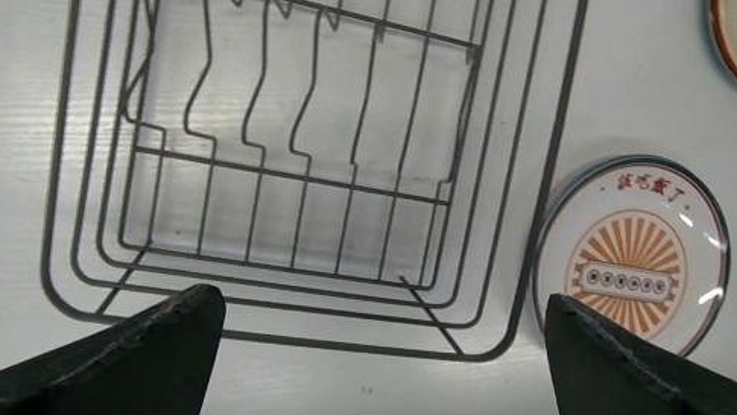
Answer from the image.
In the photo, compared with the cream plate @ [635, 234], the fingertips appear lower.
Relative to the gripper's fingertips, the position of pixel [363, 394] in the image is lower.
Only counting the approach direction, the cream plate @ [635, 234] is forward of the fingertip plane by 220 mm.
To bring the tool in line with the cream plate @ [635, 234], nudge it right.
